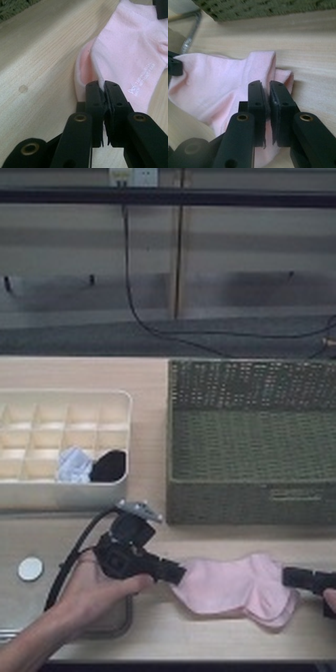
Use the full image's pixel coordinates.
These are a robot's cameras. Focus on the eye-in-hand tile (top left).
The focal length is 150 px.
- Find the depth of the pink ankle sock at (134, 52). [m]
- 0.166 metres.
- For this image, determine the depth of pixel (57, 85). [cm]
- 12.3 centimetres.
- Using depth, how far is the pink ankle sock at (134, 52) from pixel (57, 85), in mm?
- 95 millimetres.
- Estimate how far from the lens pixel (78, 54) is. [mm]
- 134 millimetres.
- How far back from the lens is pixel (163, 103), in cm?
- 17.7 centimetres.
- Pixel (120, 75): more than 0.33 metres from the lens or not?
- No.
